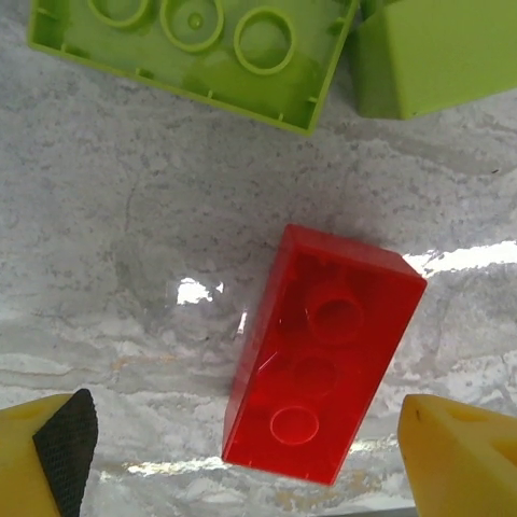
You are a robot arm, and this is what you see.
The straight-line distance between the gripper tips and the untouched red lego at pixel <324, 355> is 2.5 centimeters.
